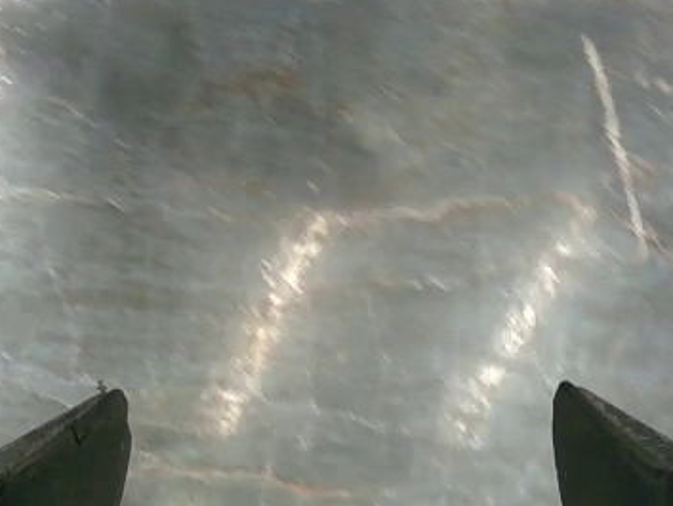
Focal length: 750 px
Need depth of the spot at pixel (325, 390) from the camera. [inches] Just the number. 9
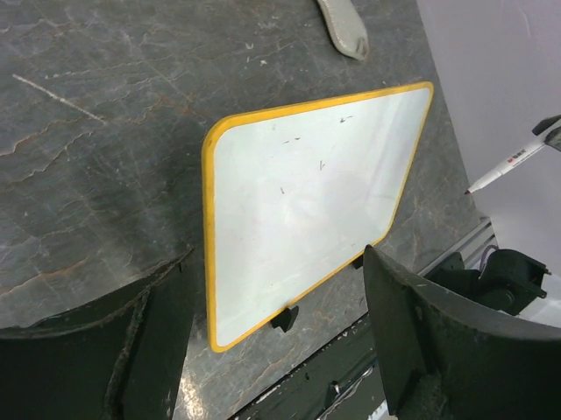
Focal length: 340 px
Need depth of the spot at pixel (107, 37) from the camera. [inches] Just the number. 12
